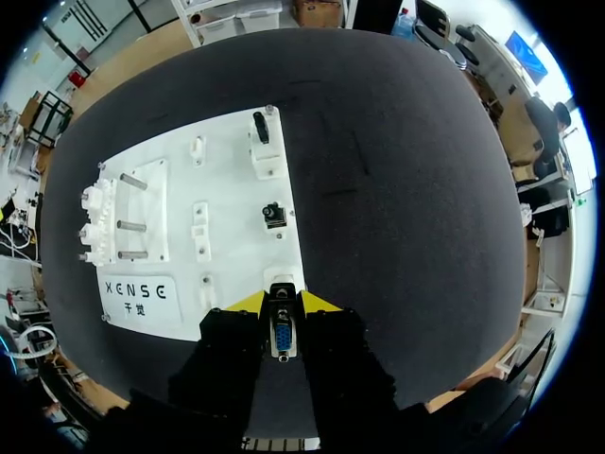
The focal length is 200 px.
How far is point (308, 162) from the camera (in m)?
0.20
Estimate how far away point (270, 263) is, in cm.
18.3
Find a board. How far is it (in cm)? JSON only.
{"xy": [237, 189], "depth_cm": 19.2}
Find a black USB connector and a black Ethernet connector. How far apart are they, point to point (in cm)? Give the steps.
Black USB connector: at (257, 126), depth ≈ 15.3 cm
Black Ethernet connector: at (275, 214), depth ≈ 16.6 cm
Difference across the image ≈ 7.5 cm
Depth difference = 16.6 − 15.3 = 1.3 cm
Straight-line distance = √(difference across the image² + depth difference²) = √(7.5² + 1.3²) = 7.6 cm
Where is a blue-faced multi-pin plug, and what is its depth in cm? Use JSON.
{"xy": [282, 335], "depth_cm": 9.7}
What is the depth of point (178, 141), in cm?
20.3
